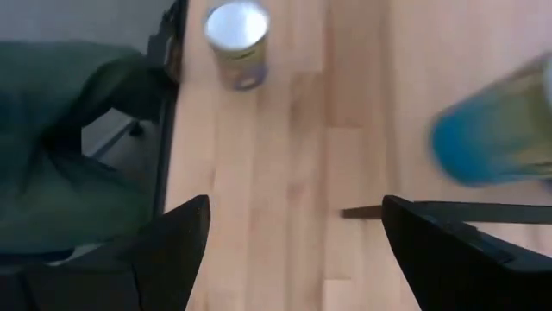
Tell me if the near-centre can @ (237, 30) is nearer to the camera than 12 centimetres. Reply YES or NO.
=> NO
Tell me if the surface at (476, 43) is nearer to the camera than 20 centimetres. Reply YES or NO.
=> NO
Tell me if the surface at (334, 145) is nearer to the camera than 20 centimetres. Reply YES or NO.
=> NO
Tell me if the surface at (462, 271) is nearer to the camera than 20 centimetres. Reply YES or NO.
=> YES
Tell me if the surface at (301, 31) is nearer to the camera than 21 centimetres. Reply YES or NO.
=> NO
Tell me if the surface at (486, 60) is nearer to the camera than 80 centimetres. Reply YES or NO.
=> YES
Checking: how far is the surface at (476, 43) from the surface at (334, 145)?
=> approximately 26.6 centimetres
